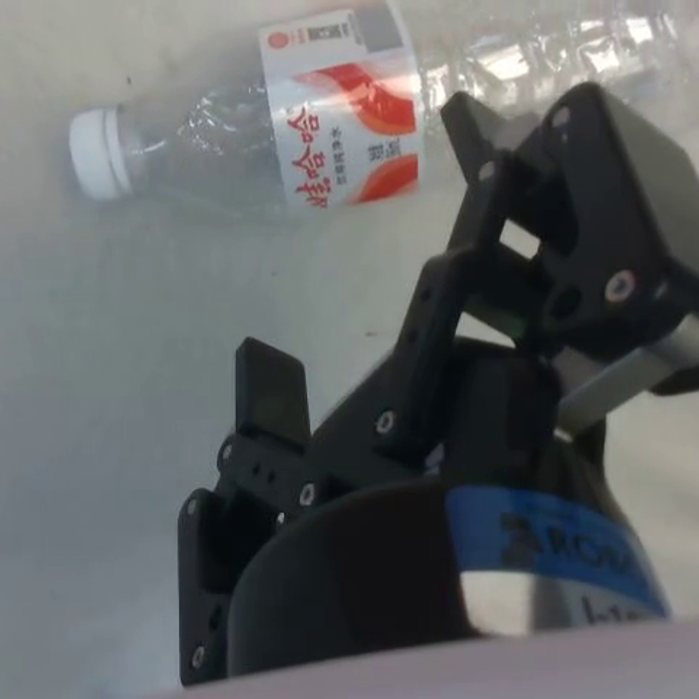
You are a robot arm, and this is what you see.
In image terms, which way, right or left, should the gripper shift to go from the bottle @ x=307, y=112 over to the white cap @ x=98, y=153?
Left
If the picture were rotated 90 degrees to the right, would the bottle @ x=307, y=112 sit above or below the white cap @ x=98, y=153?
Below
